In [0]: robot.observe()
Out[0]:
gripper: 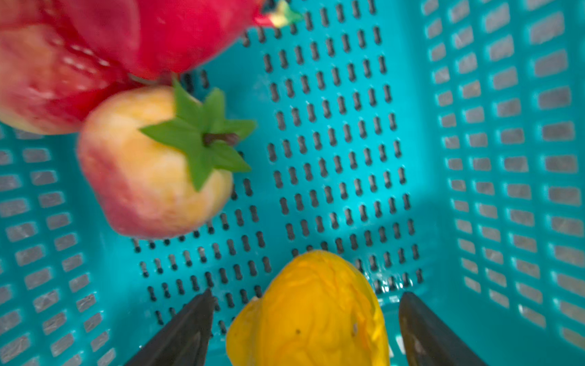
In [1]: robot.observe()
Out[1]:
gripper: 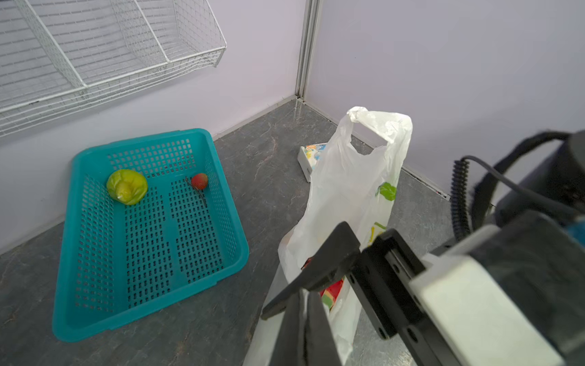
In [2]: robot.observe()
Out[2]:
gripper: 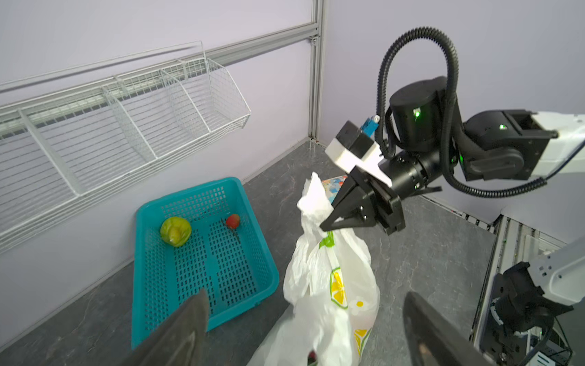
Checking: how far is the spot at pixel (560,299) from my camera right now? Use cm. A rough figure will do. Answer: 37
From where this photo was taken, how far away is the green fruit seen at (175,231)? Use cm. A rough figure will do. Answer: 59
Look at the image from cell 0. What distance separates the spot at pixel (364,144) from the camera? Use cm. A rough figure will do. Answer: 13
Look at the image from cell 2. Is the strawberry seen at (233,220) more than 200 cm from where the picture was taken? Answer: No
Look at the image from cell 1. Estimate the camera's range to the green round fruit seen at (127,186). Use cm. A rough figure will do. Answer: 49
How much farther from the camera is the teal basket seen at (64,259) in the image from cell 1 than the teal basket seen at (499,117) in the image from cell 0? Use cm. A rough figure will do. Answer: 27
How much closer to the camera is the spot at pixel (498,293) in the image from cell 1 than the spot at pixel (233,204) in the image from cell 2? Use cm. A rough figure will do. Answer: 64
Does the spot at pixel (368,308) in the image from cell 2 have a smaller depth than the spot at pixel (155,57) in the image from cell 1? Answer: Yes
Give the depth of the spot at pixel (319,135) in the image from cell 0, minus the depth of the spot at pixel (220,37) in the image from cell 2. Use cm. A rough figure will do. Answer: -44
